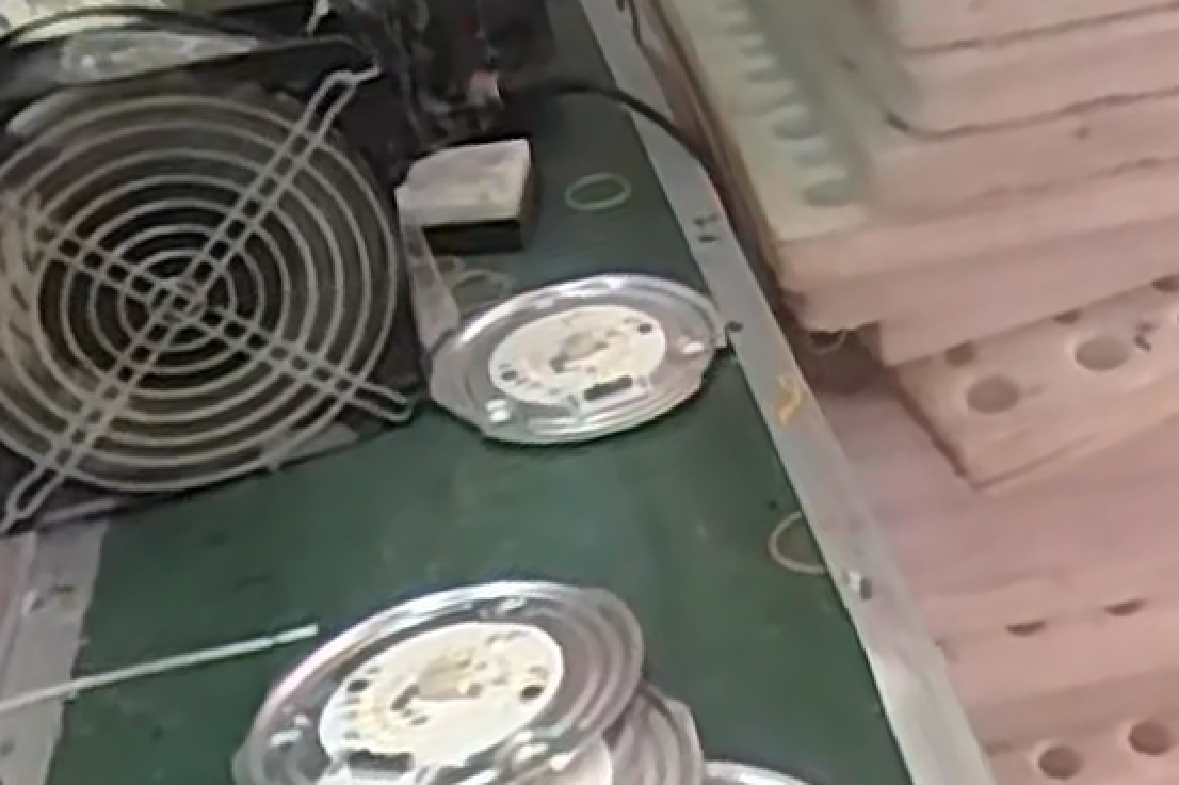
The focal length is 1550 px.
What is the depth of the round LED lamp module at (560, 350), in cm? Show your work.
Opposite edges: (430, 395), (725, 329)
Actual size ~ 11.3 cm
Size in the image = sqrt((725 - 430)**2 + (395 - 329)**2) = 302 px
Depth = focal length * actual size / size in the image = 1550 * 11.3 / 302 = 58.0 cm
